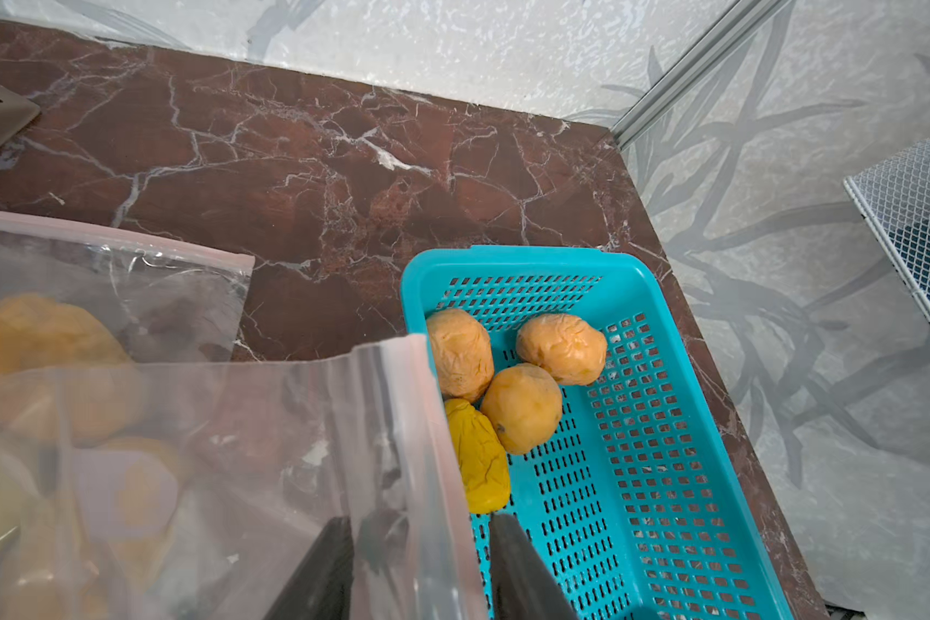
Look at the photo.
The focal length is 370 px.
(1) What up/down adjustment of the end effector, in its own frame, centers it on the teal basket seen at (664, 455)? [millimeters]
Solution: Down by 157 mm
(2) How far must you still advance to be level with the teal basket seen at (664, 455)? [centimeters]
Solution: 18.2 cm
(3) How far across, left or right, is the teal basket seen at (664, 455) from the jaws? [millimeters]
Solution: Right by 219 mm
